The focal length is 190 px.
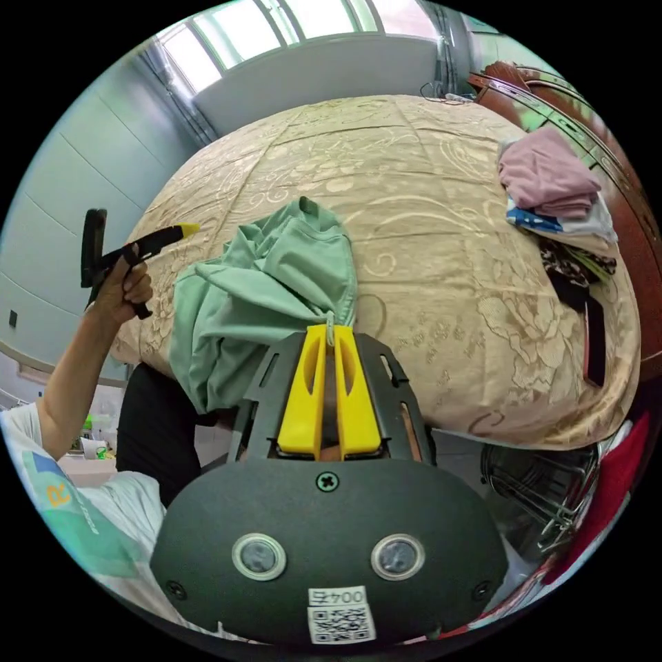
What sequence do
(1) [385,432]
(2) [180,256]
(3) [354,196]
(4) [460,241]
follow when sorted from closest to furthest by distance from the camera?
(1) [385,432]
(4) [460,241]
(3) [354,196]
(2) [180,256]

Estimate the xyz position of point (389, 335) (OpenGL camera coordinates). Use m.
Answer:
(0.073, 0.001, -0.242)

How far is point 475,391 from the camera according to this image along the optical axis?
7.84 inches

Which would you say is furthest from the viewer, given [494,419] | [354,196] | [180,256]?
[180,256]

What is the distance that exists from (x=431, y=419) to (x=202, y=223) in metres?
0.704

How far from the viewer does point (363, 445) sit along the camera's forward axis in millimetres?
60

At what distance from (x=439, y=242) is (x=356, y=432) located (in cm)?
32.3

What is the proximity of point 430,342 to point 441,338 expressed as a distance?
16mm

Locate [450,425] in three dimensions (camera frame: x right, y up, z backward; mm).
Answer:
(158, -119, -213)

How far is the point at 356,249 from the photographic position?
0.293 m

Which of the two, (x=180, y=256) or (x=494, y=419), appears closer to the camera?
(x=494, y=419)

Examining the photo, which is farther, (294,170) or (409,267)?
(294,170)

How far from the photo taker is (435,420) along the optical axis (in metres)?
0.216

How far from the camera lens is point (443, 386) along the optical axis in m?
0.210

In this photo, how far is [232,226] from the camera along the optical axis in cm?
38.8

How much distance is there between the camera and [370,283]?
0.271m

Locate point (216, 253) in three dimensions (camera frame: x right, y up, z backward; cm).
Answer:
(-26.6, 18.9, -36.7)

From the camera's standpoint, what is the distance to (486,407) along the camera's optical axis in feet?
0.633

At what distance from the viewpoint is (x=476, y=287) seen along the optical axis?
0.762ft

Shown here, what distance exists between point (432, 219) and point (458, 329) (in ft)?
0.687

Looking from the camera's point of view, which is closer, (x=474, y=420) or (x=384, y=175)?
(x=474, y=420)

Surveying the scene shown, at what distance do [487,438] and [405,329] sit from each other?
0.228 metres

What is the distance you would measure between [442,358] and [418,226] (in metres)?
0.228
